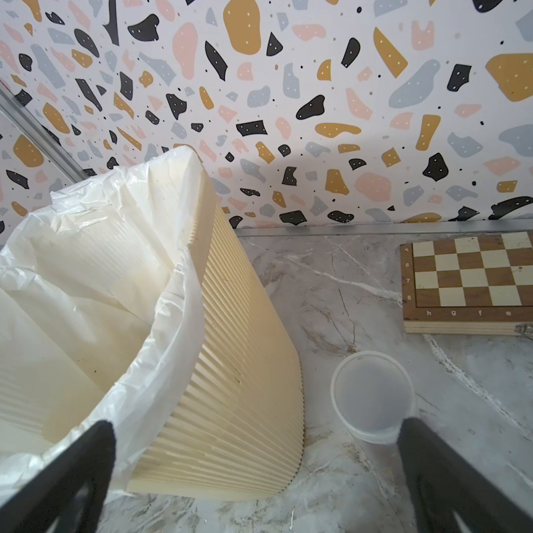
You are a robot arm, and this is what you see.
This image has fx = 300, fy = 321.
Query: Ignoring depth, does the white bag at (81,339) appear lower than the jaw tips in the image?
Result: no
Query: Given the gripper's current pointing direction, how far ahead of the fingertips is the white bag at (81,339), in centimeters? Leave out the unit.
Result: 20.4
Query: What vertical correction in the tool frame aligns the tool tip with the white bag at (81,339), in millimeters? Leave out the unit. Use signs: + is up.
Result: -135
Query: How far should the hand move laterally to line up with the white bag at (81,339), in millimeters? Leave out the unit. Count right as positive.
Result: -202
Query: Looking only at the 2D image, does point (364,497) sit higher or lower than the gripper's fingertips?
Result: lower
